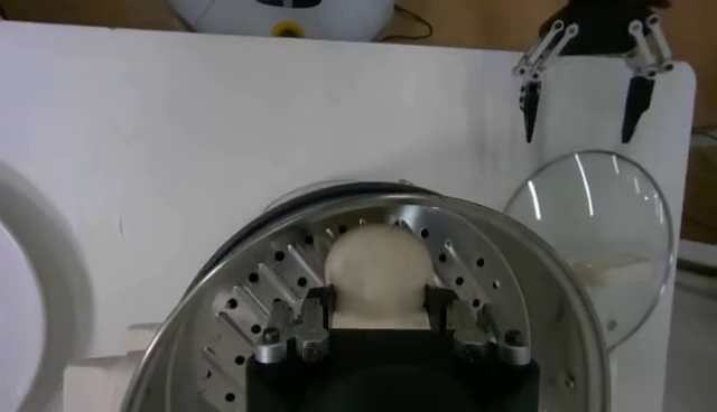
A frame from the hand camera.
The surface at (70,258) lies at roughly 14.0 in from the camera.
Measured from the camera, the closer of the surface at (518,343) and the surface at (251,103) is the surface at (518,343).
As far as I can tell, the surface at (15,159) is 13.2 in from the camera.
The surface at (251,103) lies at a distance from the surface at (490,89) of about 10.8 in.
